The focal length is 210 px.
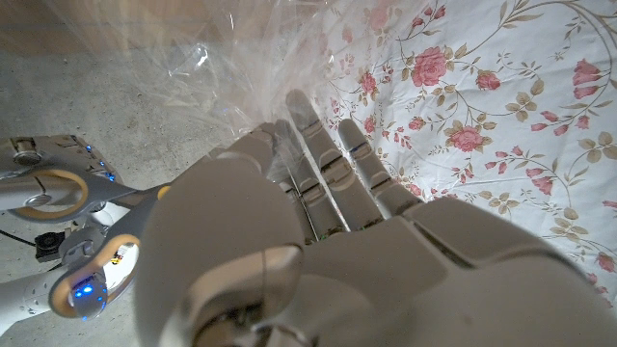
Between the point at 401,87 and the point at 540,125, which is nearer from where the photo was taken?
the point at 540,125

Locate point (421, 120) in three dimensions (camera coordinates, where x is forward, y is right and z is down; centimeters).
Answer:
(58.2, 32.1, -14.5)

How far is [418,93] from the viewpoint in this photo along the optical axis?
0.56 meters

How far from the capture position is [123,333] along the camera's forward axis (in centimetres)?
75.3

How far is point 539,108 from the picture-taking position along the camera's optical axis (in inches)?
16.04

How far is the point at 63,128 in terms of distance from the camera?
22.65 inches

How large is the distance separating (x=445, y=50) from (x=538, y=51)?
5.96 inches

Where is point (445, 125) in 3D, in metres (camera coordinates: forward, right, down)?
(0.537, 0.357, -0.122)

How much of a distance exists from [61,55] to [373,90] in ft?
2.83

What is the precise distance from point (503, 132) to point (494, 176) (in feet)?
0.31

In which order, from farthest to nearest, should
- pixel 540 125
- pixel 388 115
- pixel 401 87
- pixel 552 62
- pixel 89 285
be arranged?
pixel 388 115, pixel 401 87, pixel 540 125, pixel 552 62, pixel 89 285

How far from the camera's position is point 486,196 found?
52.2 cm

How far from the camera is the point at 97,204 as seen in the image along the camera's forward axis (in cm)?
18.2

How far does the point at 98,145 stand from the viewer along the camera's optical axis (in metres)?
0.62

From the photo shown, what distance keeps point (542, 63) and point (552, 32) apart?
1.72 inches

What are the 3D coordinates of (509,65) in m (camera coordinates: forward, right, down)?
(0.416, 0.400, -0.203)

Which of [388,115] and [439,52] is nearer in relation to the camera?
[439,52]

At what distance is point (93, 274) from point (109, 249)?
1.9cm

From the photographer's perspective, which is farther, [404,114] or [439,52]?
[404,114]

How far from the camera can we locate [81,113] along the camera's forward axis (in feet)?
1.95

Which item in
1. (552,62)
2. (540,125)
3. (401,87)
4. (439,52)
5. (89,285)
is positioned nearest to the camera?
(89,285)

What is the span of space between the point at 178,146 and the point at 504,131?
927mm

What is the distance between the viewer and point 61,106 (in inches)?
22.38
